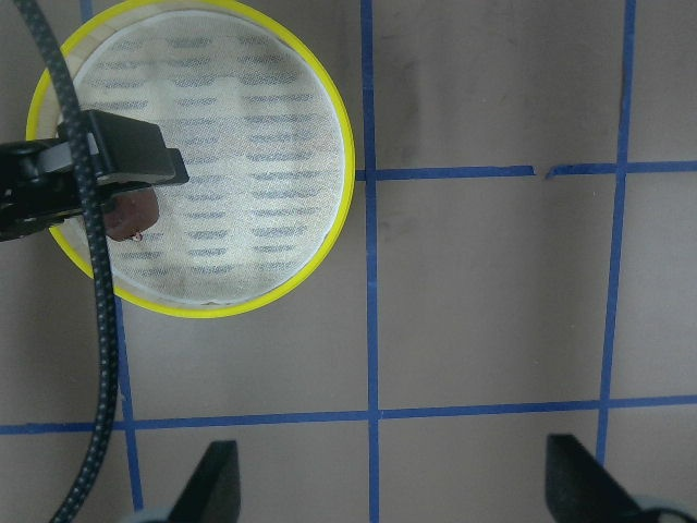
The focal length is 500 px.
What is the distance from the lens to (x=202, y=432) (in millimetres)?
506

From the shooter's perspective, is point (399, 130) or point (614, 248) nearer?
point (399, 130)

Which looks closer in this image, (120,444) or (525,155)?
(525,155)

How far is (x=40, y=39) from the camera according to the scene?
0.698ft

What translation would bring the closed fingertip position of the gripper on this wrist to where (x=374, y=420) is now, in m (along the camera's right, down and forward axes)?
(0.008, 0.104, 0.352)

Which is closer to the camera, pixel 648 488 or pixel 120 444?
pixel 120 444

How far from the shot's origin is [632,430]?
52.6 cm

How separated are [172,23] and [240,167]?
0.351 ft

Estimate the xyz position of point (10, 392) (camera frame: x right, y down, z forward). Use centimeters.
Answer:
(-33.9, 13.2, 49.1)

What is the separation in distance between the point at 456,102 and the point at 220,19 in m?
0.217

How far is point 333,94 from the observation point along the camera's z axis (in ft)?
1.087

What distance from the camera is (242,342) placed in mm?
491

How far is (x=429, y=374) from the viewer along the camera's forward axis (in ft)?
1.656

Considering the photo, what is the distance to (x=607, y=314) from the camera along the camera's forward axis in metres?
0.501

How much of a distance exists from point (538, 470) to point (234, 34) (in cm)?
50.4

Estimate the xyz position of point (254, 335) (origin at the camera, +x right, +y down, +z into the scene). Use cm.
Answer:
(-9.8, 7.5, 49.0)

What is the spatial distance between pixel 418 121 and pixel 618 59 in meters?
0.189

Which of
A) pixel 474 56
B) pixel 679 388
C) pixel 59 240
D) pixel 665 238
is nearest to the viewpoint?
pixel 59 240

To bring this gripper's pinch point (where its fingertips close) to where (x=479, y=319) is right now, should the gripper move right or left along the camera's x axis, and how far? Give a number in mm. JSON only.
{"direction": "right", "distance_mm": 112}

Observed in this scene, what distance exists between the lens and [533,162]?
0.469 metres

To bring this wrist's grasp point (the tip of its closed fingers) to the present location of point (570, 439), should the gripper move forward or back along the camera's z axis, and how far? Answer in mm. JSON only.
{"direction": "back", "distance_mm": 20}

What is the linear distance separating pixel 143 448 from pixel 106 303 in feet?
1.145

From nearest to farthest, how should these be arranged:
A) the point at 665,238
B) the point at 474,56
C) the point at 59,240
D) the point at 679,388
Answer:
the point at 59,240, the point at 474,56, the point at 665,238, the point at 679,388

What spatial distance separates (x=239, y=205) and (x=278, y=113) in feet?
0.241

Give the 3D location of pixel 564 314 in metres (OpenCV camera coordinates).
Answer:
(0.208, 0.056, 0.499)

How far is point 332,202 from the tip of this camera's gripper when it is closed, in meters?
0.242

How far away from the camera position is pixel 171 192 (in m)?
0.375
